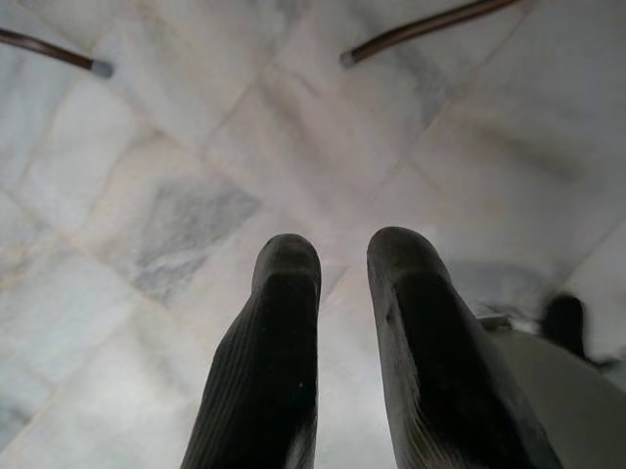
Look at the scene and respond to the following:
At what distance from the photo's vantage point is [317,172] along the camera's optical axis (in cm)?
66.8

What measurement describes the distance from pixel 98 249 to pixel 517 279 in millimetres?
718

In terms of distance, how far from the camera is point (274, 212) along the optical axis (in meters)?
0.67

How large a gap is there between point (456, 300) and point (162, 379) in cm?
72.5

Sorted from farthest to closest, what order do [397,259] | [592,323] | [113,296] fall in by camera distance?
[113,296]
[592,323]
[397,259]

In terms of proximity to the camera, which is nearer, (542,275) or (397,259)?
(397,259)

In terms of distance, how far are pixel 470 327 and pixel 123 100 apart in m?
0.80

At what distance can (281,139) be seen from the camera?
26.56 inches

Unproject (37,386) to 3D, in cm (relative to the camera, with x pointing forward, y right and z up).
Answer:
(71.3, -50.3, -27.7)

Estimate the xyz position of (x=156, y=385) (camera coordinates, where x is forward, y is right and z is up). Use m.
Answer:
(0.689, -0.278, -0.266)

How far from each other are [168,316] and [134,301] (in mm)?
68

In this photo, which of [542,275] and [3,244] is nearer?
[542,275]

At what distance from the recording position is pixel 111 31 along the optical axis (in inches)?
28.49

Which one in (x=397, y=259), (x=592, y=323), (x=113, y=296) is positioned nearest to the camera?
(x=397, y=259)

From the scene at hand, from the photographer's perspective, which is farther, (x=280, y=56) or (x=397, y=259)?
(x=280, y=56)

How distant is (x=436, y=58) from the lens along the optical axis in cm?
66.6

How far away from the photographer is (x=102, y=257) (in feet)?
2.30

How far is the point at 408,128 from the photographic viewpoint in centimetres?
66.9

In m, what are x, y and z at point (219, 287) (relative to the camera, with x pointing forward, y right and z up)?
(0.681, -0.164, -0.093)

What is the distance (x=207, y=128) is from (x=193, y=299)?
298 millimetres

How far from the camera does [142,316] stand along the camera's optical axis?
69.3 cm

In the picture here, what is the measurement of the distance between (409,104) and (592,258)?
38.8cm

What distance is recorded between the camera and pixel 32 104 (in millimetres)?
748
